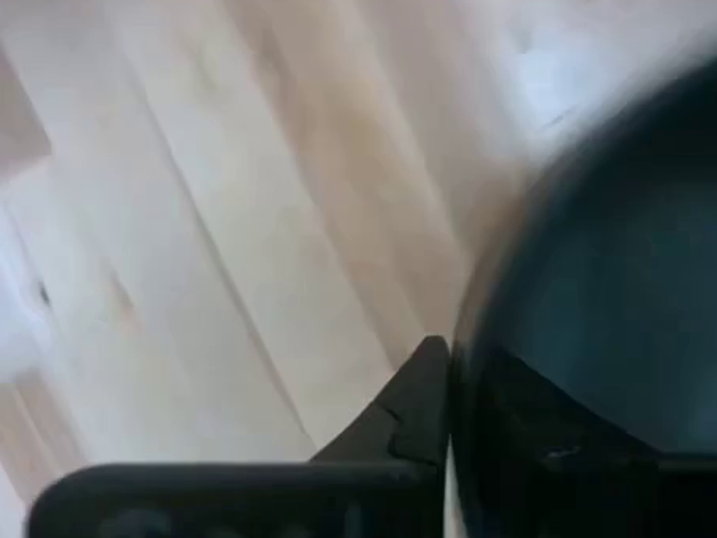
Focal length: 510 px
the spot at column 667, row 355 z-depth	12.8 cm
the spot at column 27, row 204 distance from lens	21.4 cm
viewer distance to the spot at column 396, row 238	19.3 cm
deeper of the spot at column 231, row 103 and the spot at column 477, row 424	the spot at column 231, row 103
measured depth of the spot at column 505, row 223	18.5 cm
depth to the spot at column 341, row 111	18.9 cm
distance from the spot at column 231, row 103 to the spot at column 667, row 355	16.7 cm
